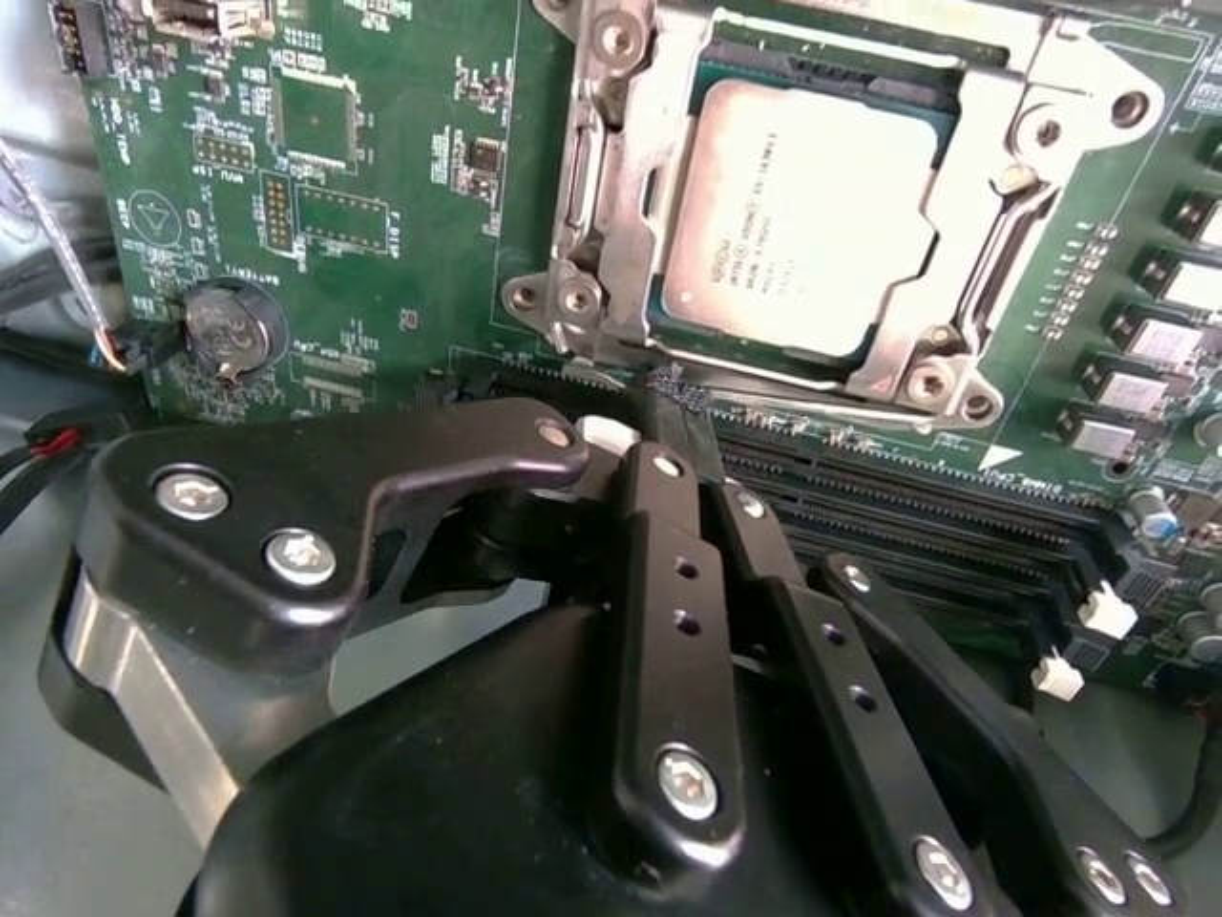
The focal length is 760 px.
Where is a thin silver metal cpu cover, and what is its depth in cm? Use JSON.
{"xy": [621, 172], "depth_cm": 13.3}
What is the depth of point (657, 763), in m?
0.063
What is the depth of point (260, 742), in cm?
6.5
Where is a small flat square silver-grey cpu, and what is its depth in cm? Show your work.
Position in the image: (812, 213)
Edges: (777, 344), (833, 98)
Span in the image = √((833 - 777)² + (344 - 98)²) = 252 px
Physical span ≈ 4.3 cm
Distance from the camera = focal length · physical span / span in the image = 760 · 4.3 / 252 = 13.0 cm
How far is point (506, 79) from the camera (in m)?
0.135
